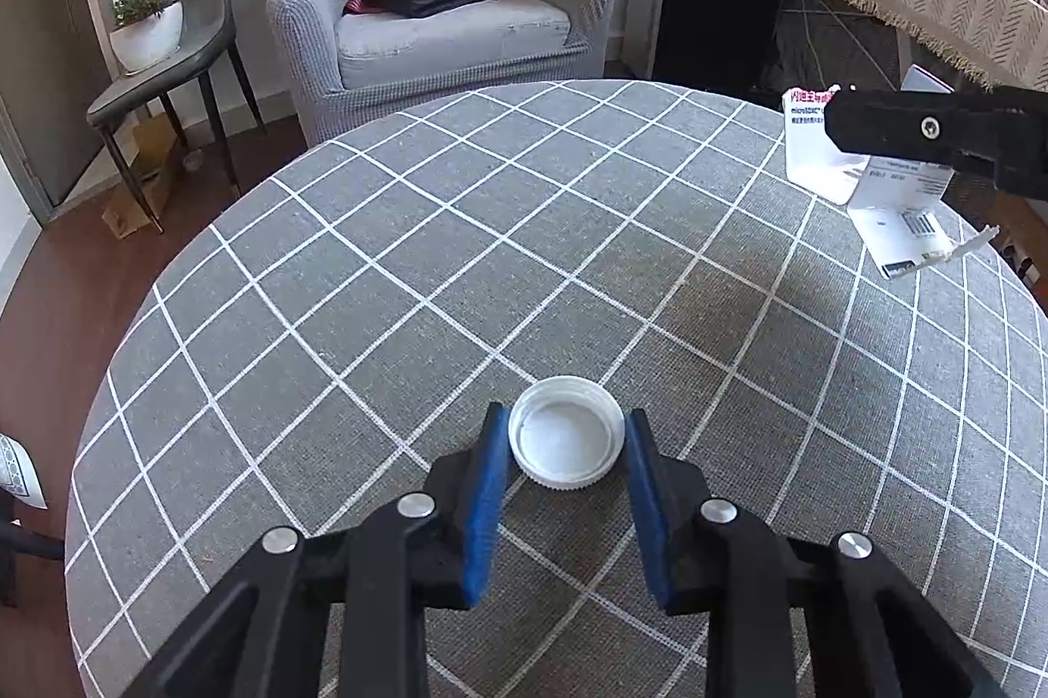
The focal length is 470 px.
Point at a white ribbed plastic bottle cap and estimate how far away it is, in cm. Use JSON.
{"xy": [567, 432], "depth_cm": 12.1}
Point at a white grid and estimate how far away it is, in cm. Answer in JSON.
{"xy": [433, 272], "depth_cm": 16.4}
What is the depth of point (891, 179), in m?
0.122
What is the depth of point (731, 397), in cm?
13.7
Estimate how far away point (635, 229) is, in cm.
18.3
